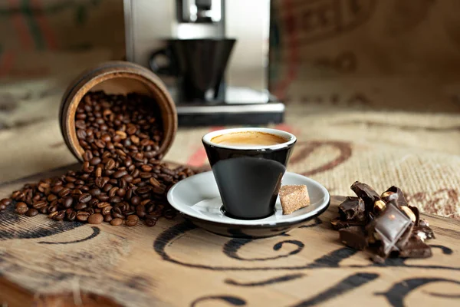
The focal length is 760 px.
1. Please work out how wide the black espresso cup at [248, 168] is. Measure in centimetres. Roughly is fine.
around 6 cm
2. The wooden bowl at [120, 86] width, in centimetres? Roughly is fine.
around 9 cm
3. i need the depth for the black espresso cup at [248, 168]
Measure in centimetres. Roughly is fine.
around 54 cm
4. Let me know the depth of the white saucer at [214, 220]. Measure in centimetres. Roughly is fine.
around 51 cm
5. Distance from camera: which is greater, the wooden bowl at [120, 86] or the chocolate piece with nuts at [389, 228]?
the wooden bowl
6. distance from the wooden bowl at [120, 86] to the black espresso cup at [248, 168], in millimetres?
around 225 mm
